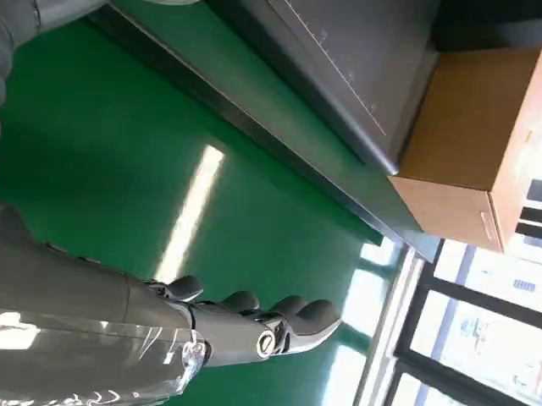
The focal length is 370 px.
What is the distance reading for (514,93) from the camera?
453 mm

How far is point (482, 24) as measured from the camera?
42.9cm

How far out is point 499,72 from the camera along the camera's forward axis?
466 millimetres

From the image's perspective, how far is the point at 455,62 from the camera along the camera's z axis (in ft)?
1.603

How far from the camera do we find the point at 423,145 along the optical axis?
485 mm

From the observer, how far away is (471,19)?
435 mm

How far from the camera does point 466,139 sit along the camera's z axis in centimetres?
46.1

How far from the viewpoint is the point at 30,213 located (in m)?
0.248

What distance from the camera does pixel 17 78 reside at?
227 mm
